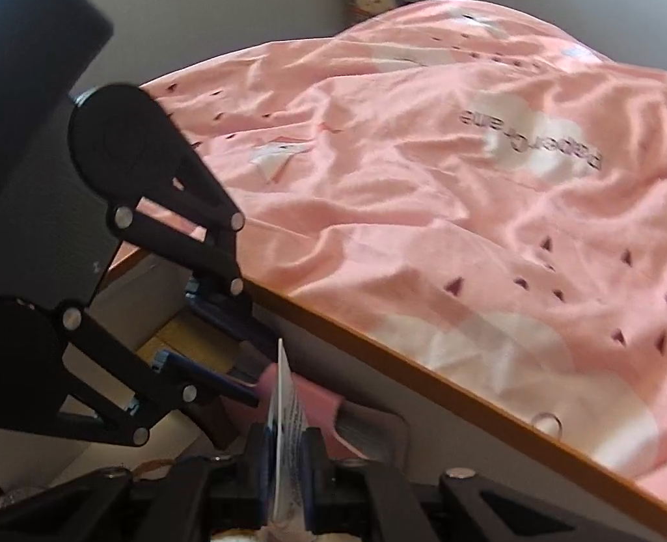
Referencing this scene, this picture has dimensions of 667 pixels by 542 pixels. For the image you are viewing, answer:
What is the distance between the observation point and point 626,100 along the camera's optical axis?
52.2 cm

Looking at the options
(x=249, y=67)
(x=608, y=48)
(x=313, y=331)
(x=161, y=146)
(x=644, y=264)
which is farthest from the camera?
(x=608, y=48)

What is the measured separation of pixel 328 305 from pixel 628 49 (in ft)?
6.098

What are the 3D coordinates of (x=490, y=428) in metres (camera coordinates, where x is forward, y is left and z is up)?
(0.169, -0.060, -0.057)

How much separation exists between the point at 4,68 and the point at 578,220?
454 mm

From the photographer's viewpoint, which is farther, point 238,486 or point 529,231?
point 529,231

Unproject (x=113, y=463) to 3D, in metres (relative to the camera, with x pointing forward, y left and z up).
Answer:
(0.247, 0.127, -0.111)

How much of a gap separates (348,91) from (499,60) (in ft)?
1.101

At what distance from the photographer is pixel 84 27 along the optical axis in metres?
0.087

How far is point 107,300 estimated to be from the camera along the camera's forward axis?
248mm

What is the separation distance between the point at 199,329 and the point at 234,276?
0.306ft

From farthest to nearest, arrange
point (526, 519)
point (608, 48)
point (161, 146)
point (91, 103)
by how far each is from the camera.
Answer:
point (608, 48) → point (161, 146) → point (91, 103) → point (526, 519)

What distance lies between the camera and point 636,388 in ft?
0.871

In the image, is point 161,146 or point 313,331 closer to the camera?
point 161,146

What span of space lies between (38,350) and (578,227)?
0.427 meters

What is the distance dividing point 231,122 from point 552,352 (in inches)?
18.60

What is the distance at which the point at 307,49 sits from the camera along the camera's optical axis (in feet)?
2.426

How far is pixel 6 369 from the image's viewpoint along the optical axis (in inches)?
4.99

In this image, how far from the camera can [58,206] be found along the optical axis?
138 millimetres

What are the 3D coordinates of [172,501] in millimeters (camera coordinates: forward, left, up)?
(73, 27, -39)

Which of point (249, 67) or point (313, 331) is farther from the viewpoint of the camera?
point (249, 67)

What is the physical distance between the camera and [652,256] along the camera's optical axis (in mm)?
379

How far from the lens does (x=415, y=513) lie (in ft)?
0.244
